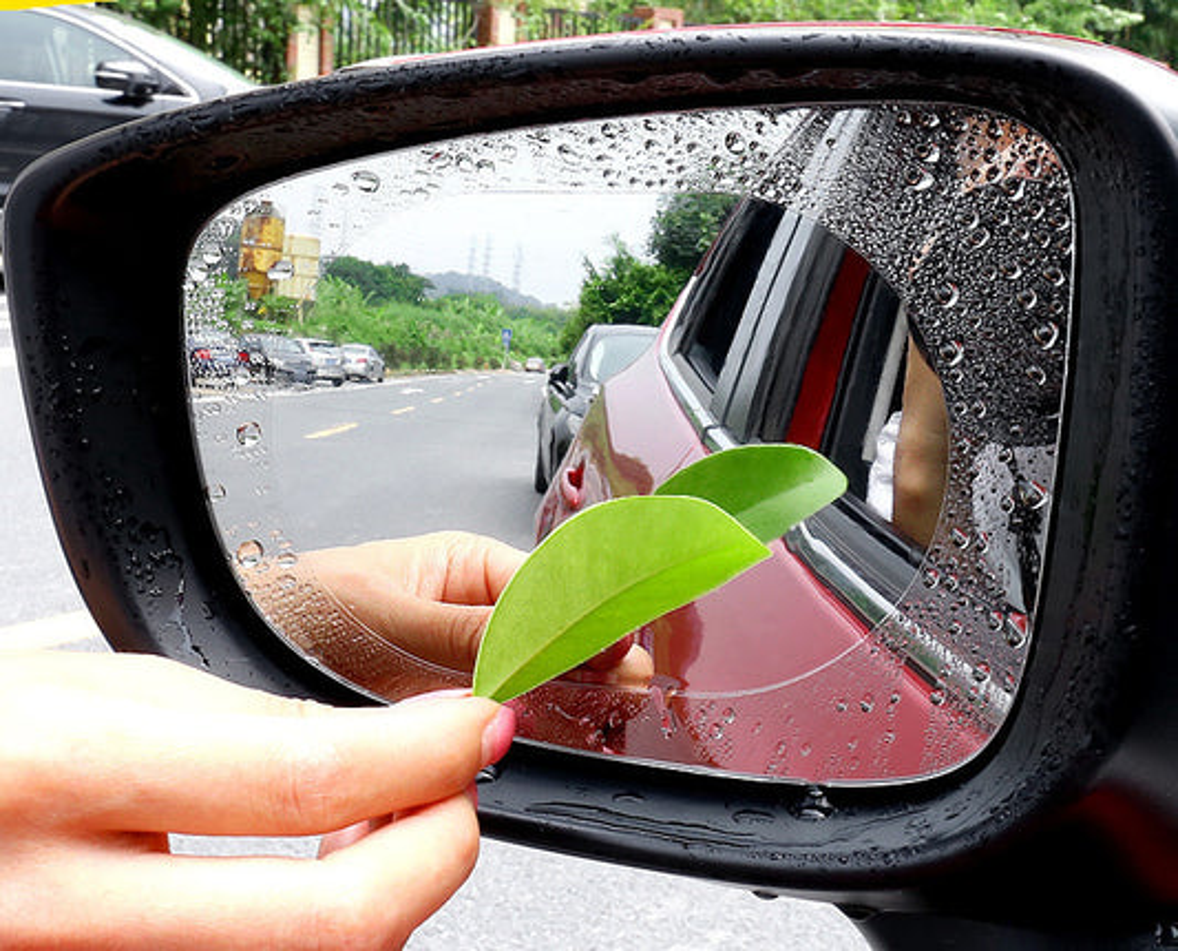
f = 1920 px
the mirror glass at [562, 410] distance from viewpoint (cm):
38.5
the mirror glass at [562, 410] span across (cm):
17.5
